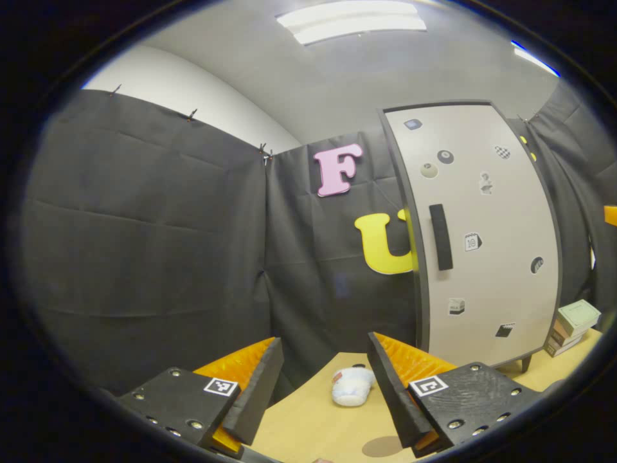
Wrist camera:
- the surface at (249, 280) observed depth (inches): 42
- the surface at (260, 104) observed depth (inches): 90
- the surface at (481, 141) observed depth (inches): 14
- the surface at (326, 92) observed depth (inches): 82
